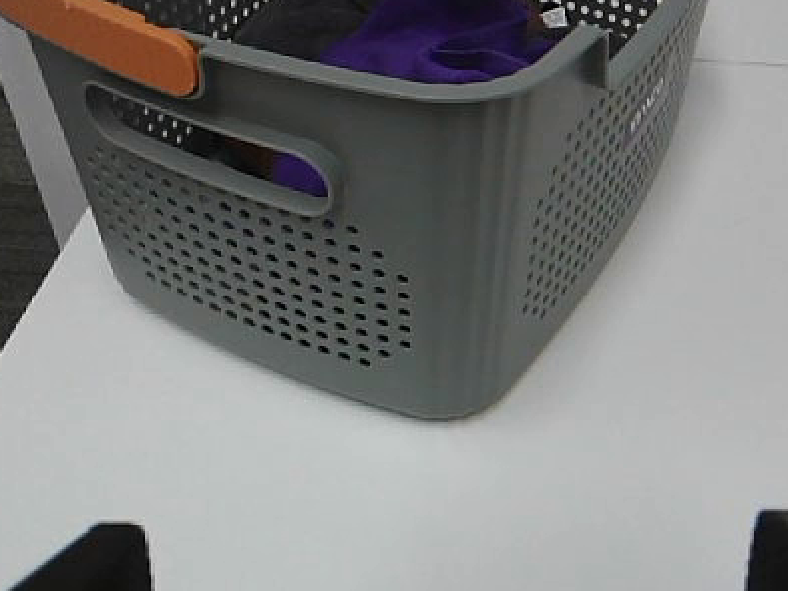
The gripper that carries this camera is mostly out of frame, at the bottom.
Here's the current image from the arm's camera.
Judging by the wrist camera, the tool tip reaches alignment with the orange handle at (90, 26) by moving up.
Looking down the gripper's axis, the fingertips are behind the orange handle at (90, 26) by 27.1 cm.
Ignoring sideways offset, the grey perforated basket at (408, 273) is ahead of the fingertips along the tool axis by 27.1 cm.
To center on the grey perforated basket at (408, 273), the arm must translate left.
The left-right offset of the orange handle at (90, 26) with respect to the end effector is 12.3 cm to the left.
